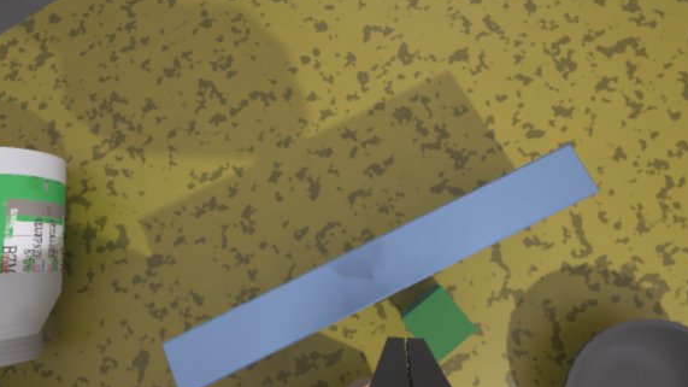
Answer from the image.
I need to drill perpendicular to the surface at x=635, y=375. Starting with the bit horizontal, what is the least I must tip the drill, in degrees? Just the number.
90
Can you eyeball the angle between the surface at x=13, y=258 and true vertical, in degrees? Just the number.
39
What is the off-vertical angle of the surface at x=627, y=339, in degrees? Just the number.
46
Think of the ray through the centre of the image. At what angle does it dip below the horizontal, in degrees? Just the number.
76
